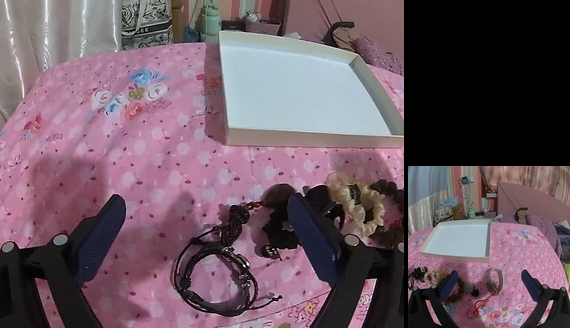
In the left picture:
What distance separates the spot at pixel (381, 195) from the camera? 18.2 cm
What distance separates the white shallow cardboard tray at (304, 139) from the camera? 24.7 cm
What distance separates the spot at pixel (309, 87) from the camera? 32.7 cm
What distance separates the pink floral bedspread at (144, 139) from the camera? 25.7 cm
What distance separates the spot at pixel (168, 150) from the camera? 25.4 cm
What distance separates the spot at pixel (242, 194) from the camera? 23.1 cm
